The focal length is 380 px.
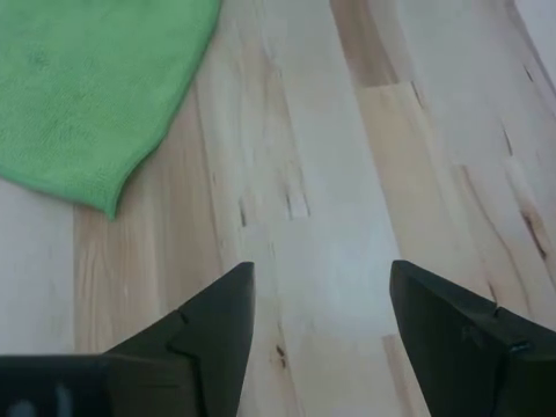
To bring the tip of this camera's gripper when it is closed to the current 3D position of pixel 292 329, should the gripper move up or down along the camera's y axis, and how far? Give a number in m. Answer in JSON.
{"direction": "down", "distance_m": 0.043}

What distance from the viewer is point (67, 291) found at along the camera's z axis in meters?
0.197

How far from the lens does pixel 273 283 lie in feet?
0.653

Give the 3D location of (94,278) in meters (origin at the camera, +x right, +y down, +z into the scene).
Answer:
(-0.097, 0.037, 0.199)

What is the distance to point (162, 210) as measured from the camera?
0.212 m

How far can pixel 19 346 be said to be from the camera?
0.618 ft

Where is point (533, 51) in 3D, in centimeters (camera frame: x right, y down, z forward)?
(17.4, -10.7, 25.0)

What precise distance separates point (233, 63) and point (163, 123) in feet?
0.200

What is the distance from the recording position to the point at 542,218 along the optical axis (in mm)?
211

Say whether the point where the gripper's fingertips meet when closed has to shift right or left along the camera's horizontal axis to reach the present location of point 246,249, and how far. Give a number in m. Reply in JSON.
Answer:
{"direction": "left", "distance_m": 0.030}

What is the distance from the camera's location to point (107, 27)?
0.248 m

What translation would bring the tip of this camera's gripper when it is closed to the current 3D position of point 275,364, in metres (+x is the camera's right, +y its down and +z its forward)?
(-0.015, 0.058, 0.077)

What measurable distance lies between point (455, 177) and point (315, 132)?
8.7cm

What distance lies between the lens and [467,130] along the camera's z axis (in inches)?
9.03

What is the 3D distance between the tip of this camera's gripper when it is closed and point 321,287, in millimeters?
93

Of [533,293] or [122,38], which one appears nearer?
[533,293]

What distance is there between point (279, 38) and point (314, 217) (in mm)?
126

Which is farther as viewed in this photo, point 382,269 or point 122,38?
point 122,38

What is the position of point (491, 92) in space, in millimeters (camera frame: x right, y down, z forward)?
(138, -75, 239)

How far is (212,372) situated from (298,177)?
0.163 m

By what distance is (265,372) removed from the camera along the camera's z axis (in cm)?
18.5

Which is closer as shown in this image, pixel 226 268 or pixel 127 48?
pixel 226 268

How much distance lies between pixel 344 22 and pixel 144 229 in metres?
0.189

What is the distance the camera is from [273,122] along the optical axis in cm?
23.0

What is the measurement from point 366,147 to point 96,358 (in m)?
0.209
